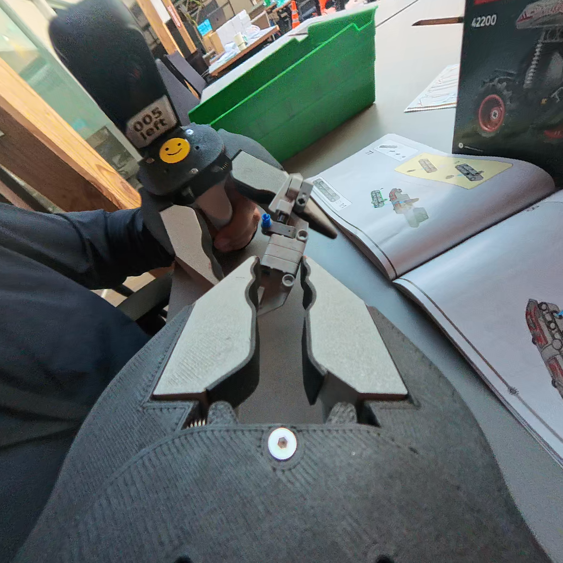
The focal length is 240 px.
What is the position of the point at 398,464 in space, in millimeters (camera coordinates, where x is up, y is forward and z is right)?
(-36, 47, 23)

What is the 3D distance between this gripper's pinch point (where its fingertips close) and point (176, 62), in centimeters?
280.2

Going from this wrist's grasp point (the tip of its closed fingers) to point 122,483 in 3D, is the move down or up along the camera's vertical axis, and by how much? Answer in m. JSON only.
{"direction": "down", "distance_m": 0.052}

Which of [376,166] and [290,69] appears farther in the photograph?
[290,69]

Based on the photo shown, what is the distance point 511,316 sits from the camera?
0.427 ft

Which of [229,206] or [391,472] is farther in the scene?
[229,206]

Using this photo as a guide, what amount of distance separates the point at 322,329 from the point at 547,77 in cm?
20.8

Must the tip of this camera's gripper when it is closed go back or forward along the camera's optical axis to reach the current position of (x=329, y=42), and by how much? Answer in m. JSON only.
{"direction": "forward", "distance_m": 0.145}

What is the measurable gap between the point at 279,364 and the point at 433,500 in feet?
0.482

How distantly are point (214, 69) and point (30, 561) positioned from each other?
3242 millimetres

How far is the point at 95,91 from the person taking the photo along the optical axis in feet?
0.444

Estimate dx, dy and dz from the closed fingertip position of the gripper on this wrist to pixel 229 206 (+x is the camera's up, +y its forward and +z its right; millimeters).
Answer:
(54, 62, -47)

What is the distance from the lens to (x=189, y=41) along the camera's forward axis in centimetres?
404.6

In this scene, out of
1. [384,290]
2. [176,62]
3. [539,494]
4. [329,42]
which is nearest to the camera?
[539,494]

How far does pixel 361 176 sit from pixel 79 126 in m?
4.974

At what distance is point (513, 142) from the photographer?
0.178 meters

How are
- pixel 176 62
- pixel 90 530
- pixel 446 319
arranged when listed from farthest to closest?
1. pixel 176 62
2. pixel 446 319
3. pixel 90 530

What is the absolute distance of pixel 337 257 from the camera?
8.73 inches

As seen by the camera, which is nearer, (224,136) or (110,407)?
(110,407)

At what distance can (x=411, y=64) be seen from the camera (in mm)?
396

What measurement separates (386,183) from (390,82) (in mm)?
281

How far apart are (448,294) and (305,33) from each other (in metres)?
1.516

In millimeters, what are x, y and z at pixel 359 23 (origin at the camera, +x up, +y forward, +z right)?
(361, 331, 109)

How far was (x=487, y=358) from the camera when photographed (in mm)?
127

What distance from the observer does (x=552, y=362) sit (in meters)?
0.117

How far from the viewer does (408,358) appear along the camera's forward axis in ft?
0.242

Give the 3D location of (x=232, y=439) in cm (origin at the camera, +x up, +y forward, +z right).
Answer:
(-3.4, 5.0, -1.0)
